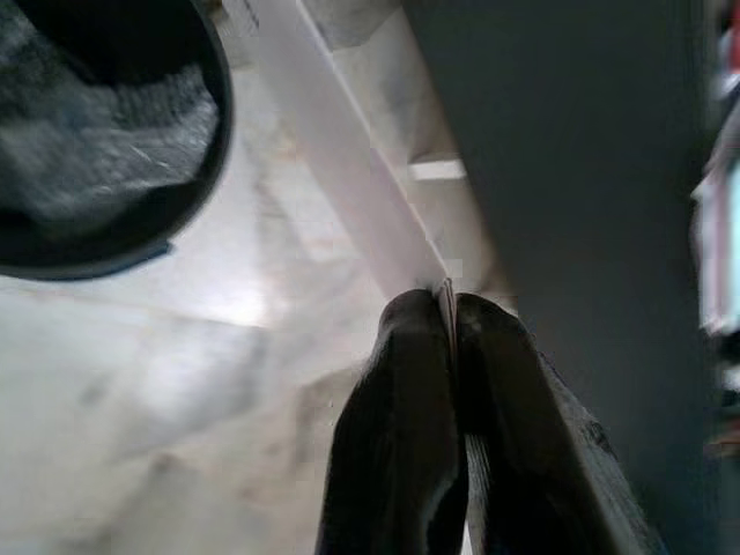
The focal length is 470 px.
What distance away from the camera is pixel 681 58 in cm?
44.9

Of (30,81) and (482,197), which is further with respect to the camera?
(482,197)

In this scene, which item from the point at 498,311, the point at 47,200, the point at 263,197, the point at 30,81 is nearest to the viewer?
the point at 498,311

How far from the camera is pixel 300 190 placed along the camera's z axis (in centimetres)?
81.1

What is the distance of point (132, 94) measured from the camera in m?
0.440

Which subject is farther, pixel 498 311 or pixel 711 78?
pixel 711 78

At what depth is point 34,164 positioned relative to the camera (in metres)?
0.402

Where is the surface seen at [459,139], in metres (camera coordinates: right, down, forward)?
(0.143, -0.212, 0.742)

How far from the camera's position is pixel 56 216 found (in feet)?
1.338

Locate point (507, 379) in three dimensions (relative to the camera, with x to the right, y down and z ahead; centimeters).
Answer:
(1.9, 1.5, 6.5)

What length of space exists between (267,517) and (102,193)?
27.30 inches

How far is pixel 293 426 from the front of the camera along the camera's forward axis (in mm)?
872

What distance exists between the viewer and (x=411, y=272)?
0.097 m

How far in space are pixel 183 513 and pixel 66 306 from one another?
41.3 centimetres

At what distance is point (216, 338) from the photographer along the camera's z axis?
29.72 inches

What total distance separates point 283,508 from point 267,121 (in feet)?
2.288

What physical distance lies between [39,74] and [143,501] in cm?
62.9

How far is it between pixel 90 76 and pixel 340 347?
0.587 m

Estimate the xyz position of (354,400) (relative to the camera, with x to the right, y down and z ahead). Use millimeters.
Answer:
(-2, 17, 65)

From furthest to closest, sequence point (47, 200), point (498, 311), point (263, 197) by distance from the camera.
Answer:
point (263, 197), point (47, 200), point (498, 311)

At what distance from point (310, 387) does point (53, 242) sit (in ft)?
1.818

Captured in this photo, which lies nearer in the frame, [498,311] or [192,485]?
[498,311]

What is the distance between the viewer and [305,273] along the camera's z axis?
84.2cm
